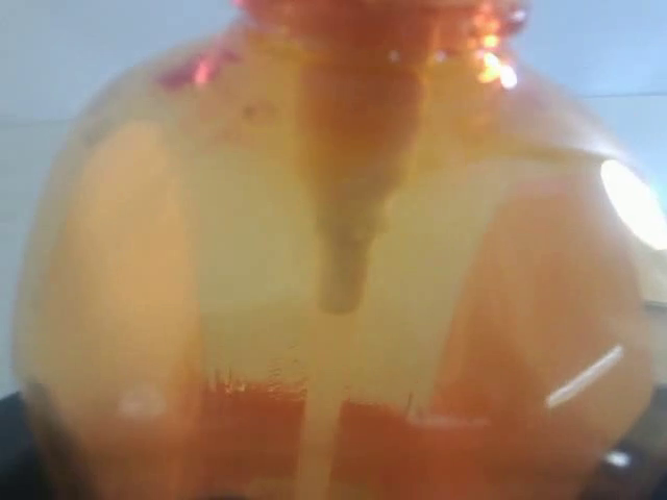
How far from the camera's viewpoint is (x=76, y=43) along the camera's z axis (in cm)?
38.0

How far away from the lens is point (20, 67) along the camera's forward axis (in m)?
0.370

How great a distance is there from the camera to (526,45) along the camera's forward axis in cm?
66.0

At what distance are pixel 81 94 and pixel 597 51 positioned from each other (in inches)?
27.12

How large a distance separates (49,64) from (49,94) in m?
0.026

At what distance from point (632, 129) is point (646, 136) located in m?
0.022

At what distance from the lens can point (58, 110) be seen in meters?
0.409

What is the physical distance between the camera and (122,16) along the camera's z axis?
38.3 cm

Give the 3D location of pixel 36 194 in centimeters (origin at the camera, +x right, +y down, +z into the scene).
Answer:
(-19.0, -2.1, 33.6)

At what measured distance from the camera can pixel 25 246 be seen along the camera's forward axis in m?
0.301

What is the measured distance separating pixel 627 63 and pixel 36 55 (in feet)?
2.649

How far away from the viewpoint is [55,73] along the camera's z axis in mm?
387

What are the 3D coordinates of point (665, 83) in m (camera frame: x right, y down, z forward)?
(0.581, -0.248, 0.900)

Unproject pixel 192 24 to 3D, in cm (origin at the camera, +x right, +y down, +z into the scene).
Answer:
(-11.1, -16.3, 41.5)

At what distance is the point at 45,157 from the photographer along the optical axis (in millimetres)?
366

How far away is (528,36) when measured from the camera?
0.638 meters
